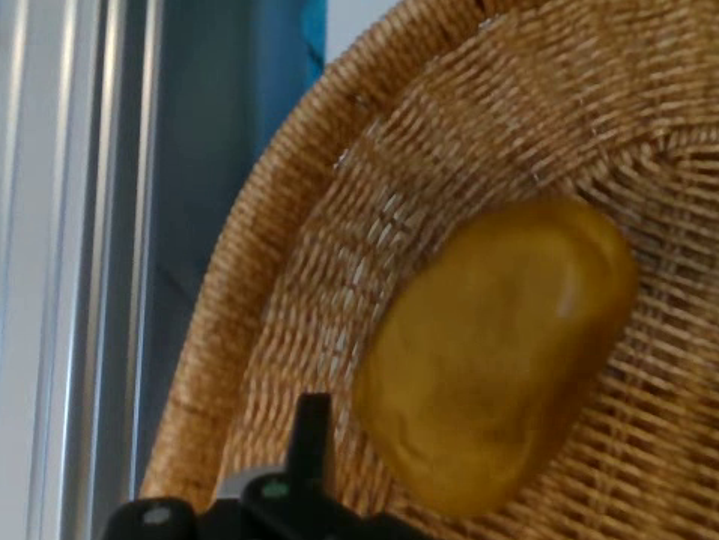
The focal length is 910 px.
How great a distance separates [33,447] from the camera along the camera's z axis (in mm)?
398

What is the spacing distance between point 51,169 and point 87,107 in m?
0.033

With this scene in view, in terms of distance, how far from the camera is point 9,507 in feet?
1.310

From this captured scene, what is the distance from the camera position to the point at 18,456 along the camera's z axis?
40.1 centimetres

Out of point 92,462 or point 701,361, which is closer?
point 701,361

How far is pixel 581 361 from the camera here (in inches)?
8.91

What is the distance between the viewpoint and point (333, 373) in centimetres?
27.4

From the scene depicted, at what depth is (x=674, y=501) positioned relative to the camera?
254 millimetres

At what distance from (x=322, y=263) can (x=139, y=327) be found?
185mm

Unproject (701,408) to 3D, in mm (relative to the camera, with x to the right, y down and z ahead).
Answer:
(95, 38, 254)

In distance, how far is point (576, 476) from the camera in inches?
10.47

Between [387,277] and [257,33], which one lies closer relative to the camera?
[387,277]

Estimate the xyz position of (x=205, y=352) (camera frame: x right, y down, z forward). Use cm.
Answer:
(-4.2, 2.2, 24.7)

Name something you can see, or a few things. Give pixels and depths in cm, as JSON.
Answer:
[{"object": "potato", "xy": [498, 352], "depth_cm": 22.6}]

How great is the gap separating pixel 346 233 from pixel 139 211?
19.3 cm

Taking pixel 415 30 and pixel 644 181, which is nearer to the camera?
pixel 415 30

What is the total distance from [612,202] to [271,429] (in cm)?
12.1

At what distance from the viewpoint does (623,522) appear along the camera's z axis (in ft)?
0.849
